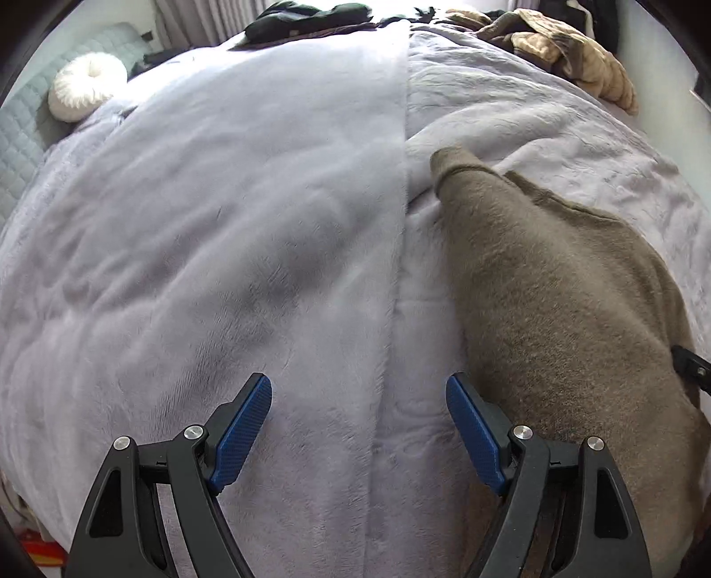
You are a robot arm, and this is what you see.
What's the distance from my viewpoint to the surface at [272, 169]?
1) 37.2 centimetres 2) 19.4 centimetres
2)
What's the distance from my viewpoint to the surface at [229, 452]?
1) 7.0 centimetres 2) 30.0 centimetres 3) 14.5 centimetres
1)
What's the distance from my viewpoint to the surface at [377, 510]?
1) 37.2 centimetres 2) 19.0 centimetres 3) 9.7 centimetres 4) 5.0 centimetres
3)
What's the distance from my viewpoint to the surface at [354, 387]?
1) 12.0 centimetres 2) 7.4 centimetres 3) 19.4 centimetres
1)
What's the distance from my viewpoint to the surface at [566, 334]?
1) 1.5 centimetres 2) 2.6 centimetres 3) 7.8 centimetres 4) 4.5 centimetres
3)
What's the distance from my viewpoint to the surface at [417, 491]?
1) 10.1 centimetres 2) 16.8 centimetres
1)
